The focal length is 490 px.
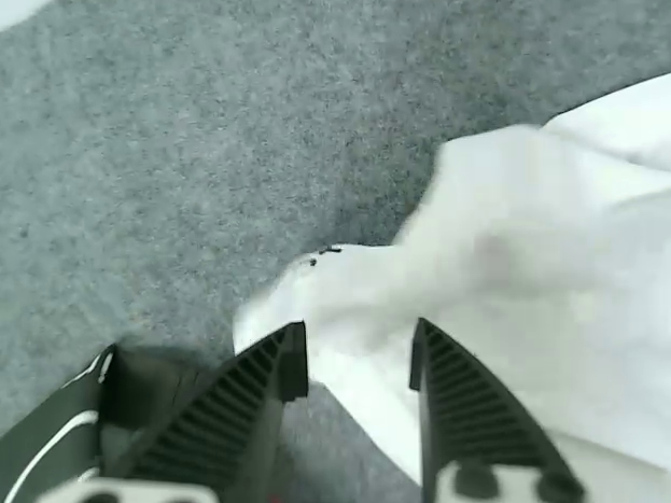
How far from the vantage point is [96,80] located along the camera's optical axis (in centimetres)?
27.3

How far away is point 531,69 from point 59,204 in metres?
0.256

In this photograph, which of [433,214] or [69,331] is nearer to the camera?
[433,214]

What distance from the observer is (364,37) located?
0.254 metres

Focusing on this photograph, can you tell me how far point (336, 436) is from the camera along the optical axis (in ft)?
0.751

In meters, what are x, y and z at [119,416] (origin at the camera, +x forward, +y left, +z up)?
(0.215, 0.096, -0.073)

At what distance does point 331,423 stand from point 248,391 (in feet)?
0.454

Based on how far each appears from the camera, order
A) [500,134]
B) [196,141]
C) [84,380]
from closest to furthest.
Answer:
[84,380], [500,134], [196,141]

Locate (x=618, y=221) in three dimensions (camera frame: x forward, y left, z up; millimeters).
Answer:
(224, -130, 14)

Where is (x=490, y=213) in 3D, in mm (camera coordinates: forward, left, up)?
(231, -73, 18)

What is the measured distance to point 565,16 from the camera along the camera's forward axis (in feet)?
0.790

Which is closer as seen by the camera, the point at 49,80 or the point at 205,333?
the point at 205,333

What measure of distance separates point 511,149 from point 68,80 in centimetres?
24.3

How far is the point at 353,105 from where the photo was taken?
9.85 inches

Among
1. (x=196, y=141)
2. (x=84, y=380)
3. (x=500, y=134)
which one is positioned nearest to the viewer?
(x=84, y=380)

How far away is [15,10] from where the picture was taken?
28.5 centimetres

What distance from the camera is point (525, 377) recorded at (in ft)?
0.715

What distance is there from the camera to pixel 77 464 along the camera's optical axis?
0.624 feet

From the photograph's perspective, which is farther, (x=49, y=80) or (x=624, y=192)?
(x=49, y=80)

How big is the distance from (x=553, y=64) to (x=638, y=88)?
0.041 m

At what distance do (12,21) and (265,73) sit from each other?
16.2cm

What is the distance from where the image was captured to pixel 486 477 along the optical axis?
74 mm

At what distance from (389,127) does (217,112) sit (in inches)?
3.63
